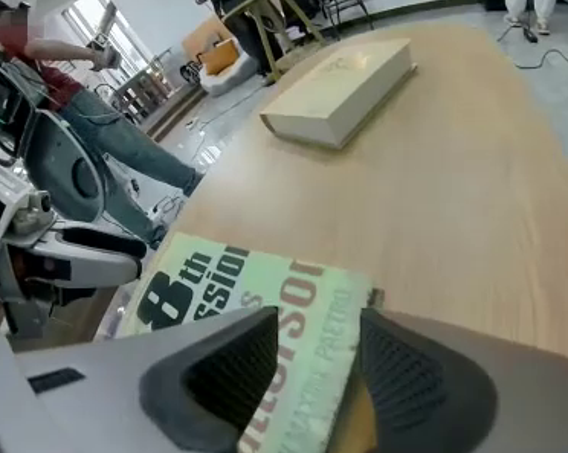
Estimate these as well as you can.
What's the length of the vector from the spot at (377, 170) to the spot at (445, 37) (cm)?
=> about 36.9cm
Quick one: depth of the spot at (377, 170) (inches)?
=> about 8.5in
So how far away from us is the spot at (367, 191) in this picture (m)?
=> about 0.210m
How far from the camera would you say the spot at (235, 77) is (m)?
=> about 2.508m
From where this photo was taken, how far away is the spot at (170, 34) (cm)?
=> about 309.2cm
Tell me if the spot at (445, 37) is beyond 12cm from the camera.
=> yes
